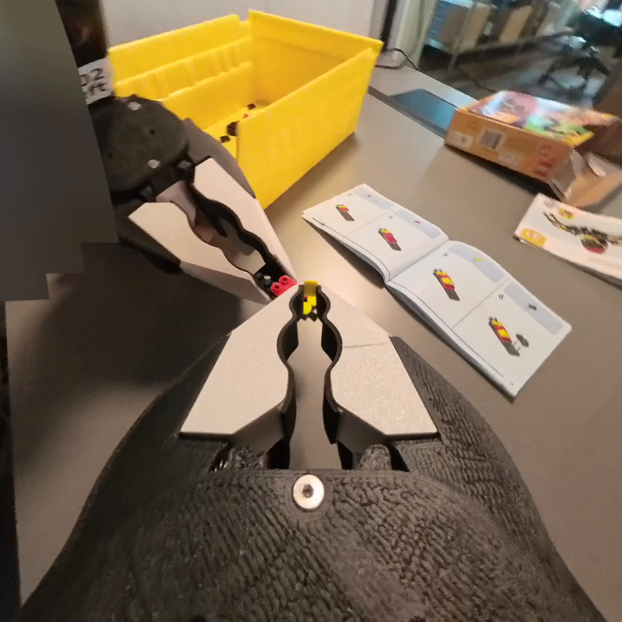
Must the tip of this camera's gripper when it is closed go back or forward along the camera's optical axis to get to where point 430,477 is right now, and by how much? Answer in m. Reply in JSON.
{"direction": "back", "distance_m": 0.097}

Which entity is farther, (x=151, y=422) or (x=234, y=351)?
(x=234, y=351)

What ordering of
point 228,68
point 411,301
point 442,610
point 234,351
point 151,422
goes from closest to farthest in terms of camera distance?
point 442,610 < point 151,422 < point 234,351 < point 411,301 < point 228,68

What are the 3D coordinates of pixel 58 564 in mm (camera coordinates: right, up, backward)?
(-43, -43, -44)

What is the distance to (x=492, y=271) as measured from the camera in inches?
10.05

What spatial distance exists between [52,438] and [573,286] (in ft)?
1.505

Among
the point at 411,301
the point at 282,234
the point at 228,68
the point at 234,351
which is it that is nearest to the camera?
the point at 234,351

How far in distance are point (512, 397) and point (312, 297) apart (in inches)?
6.99

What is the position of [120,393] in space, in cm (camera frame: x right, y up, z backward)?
(-13.9, -6.0, -19.0)

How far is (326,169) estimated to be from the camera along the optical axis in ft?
1.168

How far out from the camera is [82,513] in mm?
147

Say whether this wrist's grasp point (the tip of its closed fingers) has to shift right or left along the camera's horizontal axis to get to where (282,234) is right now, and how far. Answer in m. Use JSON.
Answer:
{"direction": "left", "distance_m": 0.030}

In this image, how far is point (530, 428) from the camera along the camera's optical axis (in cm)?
19.0

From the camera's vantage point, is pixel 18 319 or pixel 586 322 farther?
pixel 586 322

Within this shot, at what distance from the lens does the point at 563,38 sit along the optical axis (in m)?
3.563

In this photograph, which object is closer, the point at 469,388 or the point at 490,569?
the point at 490,569

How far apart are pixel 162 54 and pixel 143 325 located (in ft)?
1.084

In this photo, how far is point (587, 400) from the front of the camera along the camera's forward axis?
0.202 meters

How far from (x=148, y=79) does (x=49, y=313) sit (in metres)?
0.291

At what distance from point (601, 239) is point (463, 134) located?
0.222m

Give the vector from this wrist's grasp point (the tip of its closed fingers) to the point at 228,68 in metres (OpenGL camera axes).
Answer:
(-0.121, 0.344, -0.231)

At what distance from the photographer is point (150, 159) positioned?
163 mm

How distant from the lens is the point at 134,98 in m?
0.168

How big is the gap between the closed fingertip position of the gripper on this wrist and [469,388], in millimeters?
153

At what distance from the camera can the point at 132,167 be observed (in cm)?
15.9

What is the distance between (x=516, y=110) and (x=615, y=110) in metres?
2.508

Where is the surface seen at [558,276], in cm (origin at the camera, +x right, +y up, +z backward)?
(25.7, 3.6, -27.1)
